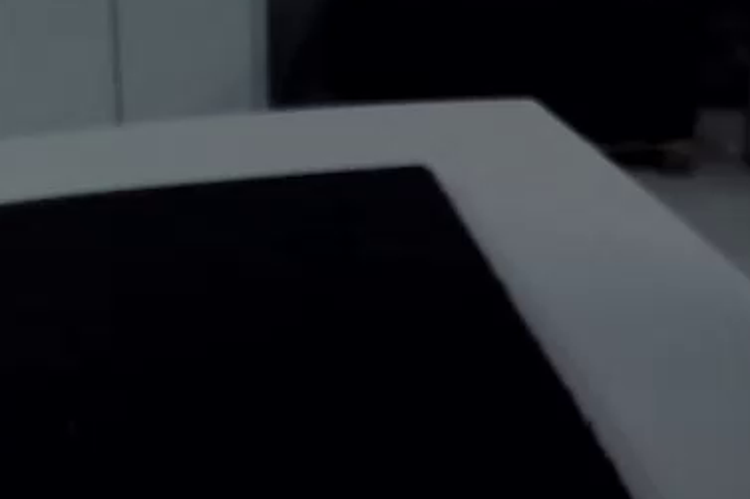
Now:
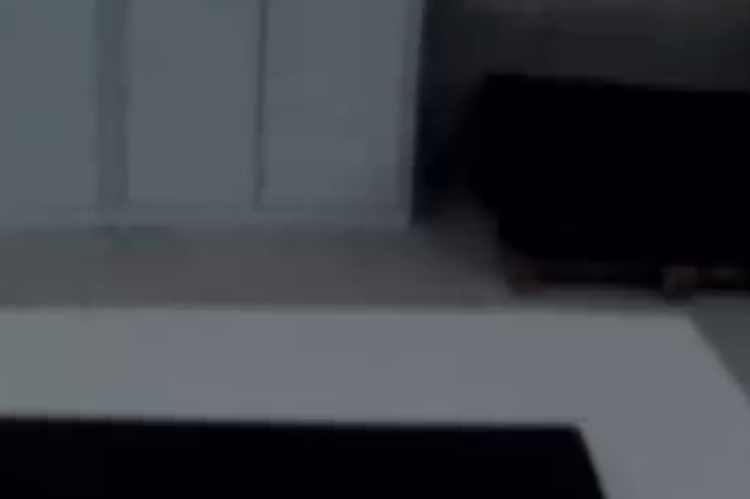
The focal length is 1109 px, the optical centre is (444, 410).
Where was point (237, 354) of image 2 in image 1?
[96, 141]
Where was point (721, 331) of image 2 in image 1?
hidden
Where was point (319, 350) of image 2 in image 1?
[174, 130]
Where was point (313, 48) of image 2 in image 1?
out of view
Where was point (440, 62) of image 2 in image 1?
out of view
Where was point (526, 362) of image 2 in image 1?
[375, 123]
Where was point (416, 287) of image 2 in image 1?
hidden
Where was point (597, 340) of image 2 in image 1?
[445, 107]
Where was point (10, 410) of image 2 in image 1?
out of view
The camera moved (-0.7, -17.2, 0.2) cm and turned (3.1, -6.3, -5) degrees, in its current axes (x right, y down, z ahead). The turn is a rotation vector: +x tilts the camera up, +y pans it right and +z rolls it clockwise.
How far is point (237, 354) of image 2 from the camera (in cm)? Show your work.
Same point in image 1: (96, 141)
Lens distortion: too large to triangulate
Depth ≈ 99.9 cm
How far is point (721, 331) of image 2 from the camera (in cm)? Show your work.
Same point in image 1: hidden, so can't triangulate
Depth ≈ 303.3 cm
